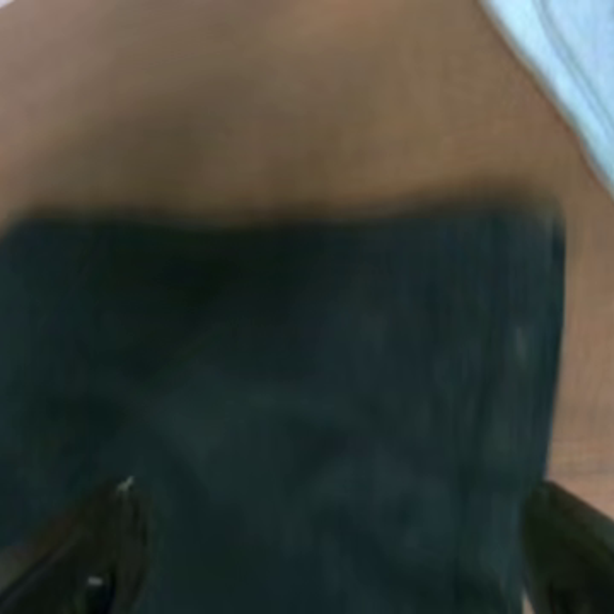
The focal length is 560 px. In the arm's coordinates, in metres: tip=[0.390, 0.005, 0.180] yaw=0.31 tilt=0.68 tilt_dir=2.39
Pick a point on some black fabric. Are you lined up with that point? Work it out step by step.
Black fabric: at (290, 369)
Spot straight below the gripper: (472, 433)
Gap right in the picture ~ -0.097 m
Gap up in the picture ~ 0.032 m
Picture right, in the arm's axes = (cos(yaw), sin(yaw)) = (cos(0.31), sin(0.31)) = (0.952, 0.305)
Picture up, in the arm's axes = (-sin(yaw), cos(yaw)) = (-0.305, 0.952)
Move = gap right * picture right + gap up * picture up = -0.097 * (0.952, 0.305) + 0.032 * (-0.305, 0.952) = (-0.102, 0.001) m
New position = tip + move = (0.390, 0.005) + (-0.102, 0.001) = (0.288, 0.006) m
Distance to move = sqrt((-0.102)**2 + 0.001**2) = 0.102 m
Lined up (within 0.02 m)? 0.102 >= 0.02, so no
